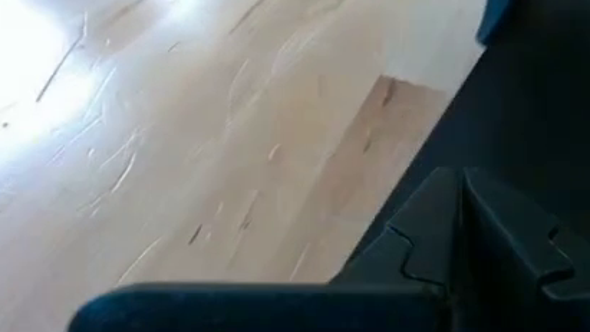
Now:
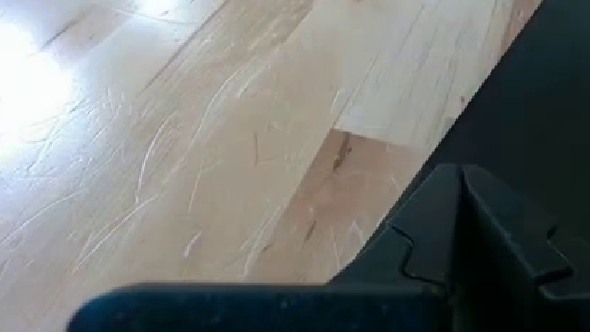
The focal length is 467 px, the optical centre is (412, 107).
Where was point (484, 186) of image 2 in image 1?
on the gripper
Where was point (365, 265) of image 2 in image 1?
on the gripper
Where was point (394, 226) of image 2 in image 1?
on the gripper
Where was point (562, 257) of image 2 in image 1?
on the gripper
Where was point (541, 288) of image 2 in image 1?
on the gripper
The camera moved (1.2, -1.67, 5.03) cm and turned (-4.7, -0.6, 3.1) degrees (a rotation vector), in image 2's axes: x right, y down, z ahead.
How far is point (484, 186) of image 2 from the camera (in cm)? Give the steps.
Match in image 1: it moves with the camera, so can't triangulate
Depth ≈ 9.1 cm
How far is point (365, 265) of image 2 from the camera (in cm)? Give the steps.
Match in image 1: it moves with the camera, so can't triangulate
Depth ≈ 6.1 cm
